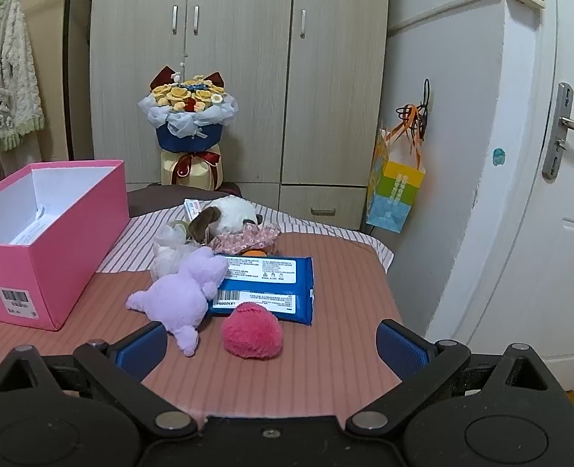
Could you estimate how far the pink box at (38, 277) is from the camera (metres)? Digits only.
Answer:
0.258
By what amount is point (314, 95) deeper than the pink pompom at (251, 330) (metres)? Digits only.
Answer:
0.805
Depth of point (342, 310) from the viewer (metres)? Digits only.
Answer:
0.394
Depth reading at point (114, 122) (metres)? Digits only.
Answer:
1.033
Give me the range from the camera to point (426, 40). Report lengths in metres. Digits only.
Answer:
0.814
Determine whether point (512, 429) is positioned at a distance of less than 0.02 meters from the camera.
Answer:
no
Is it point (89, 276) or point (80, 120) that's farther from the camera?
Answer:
point (80, 120)
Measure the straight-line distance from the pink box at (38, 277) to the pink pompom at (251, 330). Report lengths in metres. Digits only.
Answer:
0.220
